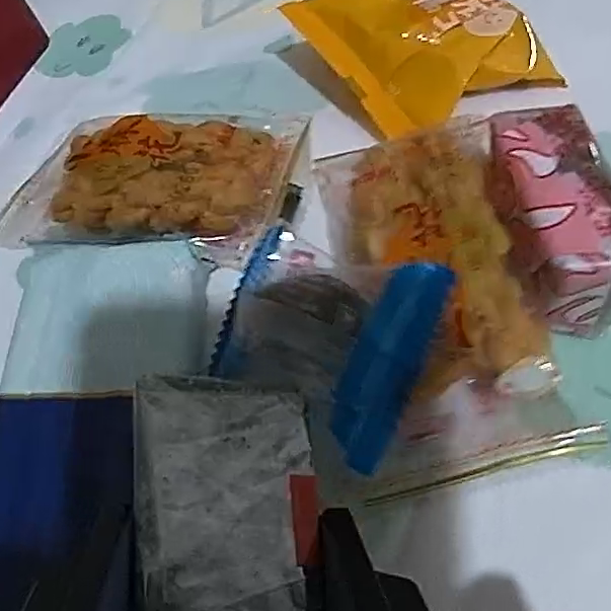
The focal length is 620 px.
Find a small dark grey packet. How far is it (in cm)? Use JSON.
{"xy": [221, 454], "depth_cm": 10.7}
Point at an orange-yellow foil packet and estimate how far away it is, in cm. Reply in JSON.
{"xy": [412, 33], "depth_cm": 16.4}
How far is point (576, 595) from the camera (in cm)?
11.2
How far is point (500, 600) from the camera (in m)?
0.117
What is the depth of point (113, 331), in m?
0.154
